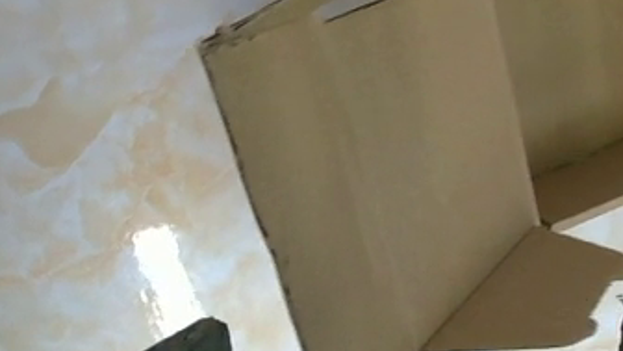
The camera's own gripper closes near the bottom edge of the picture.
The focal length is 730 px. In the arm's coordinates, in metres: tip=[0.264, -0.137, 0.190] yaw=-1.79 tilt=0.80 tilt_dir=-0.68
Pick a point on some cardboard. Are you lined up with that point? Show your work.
Cardboard: pixel (505, 101)
Spot straight below the gripper: (363, 296)
Gap right in the image: about 0.083 m
Gap up in the image: about 0.050 m
Image right, in the arm's axes = (cos(yaw), sin(yaw)) = (cos(-1.79), sin(-1.79)) = (-0.217, -0.976)
Image up, in the arm's axes = (-sin(yaw), cos(yaw)) = (0.976, -0.217)
Move = gap right * image right + gap up * image up = 0.083 * (-0.217, -0.976) + 0.050 * (0.976, -0.217) = (0.031, -0.092) m
Target = tip + move = (0.264, -0.137) + (0.031, -0.092) = (0.295, -0.229) m
Length of the move = sqrt(0.031^2 + (-0.092)^2) = 0.097 m
Lined up (within 0.02 m)? 0.097 >= 0.02, so no
